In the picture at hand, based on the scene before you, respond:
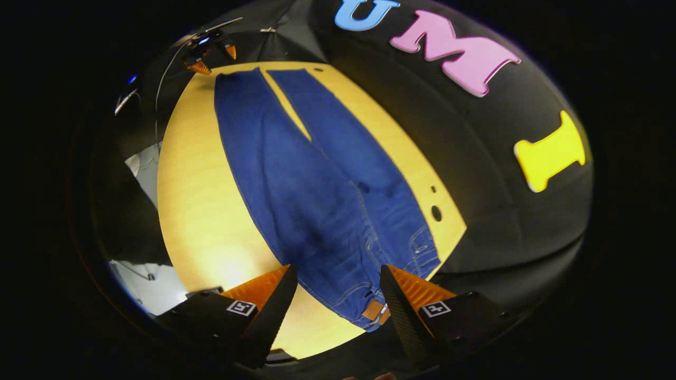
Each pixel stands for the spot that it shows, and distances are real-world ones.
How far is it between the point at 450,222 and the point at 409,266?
23.4cm

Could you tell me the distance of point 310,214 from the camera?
0.929ft

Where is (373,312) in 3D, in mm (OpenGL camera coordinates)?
(63, -248, -235)

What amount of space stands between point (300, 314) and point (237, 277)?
0.387ft

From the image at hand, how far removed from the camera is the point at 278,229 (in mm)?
251

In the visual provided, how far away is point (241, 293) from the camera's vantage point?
0.08m

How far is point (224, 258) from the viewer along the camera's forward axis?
0.637ft

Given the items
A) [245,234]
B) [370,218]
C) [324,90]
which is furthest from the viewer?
[324,90]

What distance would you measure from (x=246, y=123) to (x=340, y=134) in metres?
0.23

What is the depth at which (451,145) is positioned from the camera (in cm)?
38.4

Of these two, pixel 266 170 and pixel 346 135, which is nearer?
pixel 266 170

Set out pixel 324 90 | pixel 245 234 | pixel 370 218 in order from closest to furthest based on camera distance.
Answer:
pixel 245 234 → pixel 370 218 → pixel 324 90

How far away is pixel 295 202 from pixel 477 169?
46.2cm

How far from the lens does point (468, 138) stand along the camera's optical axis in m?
0.32

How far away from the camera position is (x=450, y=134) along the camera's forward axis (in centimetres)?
36.7

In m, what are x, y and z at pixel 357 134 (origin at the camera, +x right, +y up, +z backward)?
(0.049, 0.178, -0.420)

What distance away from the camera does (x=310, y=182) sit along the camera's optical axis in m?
0.31

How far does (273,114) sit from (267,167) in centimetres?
17.4

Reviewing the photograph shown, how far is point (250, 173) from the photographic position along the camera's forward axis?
26.6 cm

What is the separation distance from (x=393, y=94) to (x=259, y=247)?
0.60 meters

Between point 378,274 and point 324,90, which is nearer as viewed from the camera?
point 378,274

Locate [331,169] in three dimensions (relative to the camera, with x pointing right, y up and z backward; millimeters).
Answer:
(-15, 58, -341)
